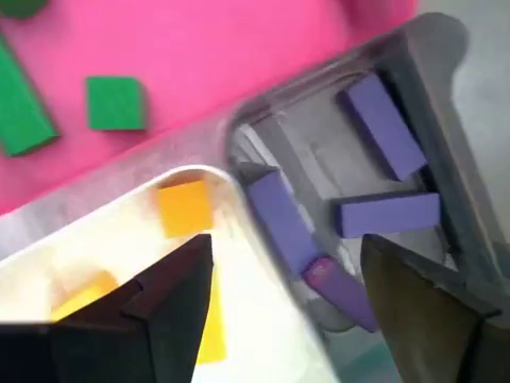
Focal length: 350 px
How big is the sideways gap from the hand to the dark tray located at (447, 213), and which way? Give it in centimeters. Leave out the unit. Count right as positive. 13.2
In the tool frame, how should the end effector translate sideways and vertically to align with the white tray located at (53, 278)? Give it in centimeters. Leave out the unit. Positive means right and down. [-14.1, 7.6]
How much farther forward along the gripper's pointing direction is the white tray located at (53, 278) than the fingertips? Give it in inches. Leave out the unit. 3.7
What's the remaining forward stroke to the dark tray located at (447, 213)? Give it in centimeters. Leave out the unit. 13.5
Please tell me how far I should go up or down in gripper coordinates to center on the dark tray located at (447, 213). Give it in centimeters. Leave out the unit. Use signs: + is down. 4.8
